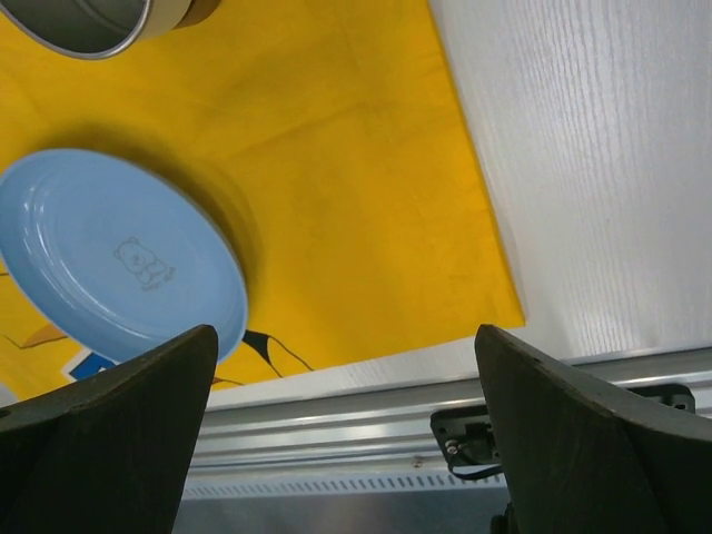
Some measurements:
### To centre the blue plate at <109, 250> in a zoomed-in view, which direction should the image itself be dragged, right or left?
right

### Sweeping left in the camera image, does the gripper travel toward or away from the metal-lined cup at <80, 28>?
toward

